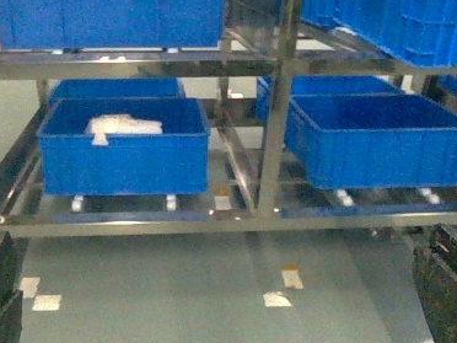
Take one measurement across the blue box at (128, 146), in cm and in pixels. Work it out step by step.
Physical size ≈ 40.1 cm
Edges: (41, 146), (207, 146)
Size in the image = 207 − 41 = 166 px
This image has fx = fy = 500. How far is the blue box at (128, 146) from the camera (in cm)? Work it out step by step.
Depth = focal length × physical size / size in the image = 500 × 40.1 / 166 = 120.8 cm
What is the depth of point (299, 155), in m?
1.404
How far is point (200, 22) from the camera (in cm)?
98.5
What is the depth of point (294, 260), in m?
1.437
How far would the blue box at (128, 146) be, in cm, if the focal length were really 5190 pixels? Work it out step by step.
Depth = focal length × physical size / size in the image = 5190 × 40.1 / 166 = 1253.7 cm
